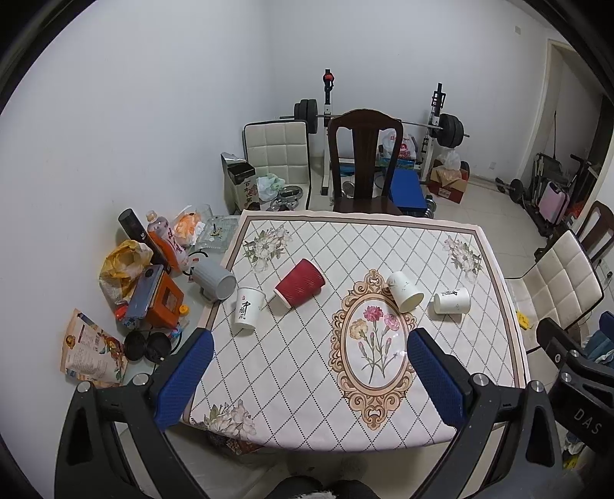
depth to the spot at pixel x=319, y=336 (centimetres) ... 56
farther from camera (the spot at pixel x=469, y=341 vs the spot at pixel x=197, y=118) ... spot at pixel x=197, y=118
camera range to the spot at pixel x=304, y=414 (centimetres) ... 44
